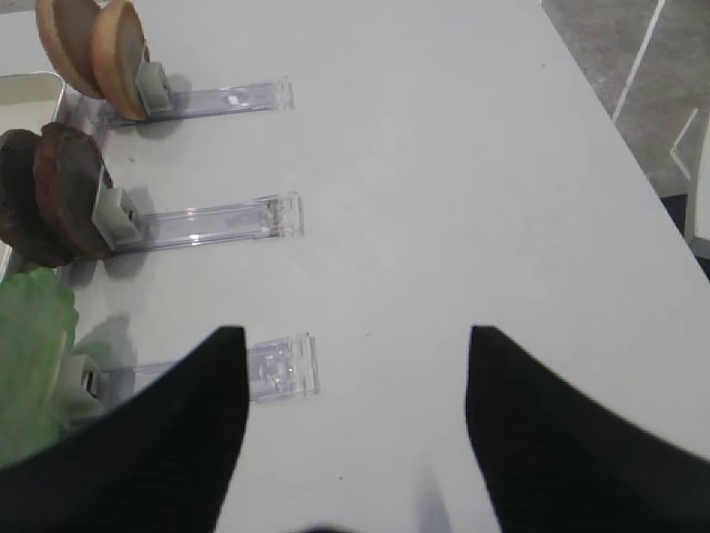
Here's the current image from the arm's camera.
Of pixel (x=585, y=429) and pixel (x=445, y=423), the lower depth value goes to pixel (x=585, y=429).
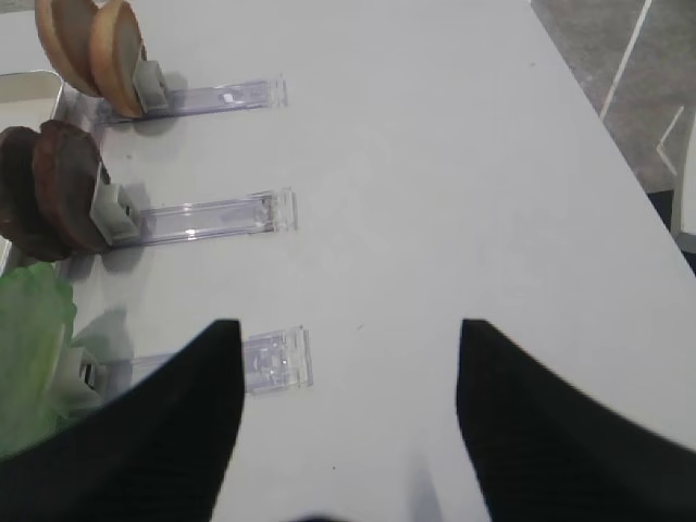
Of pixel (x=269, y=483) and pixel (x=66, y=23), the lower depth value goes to pixel (x=269, y=483).
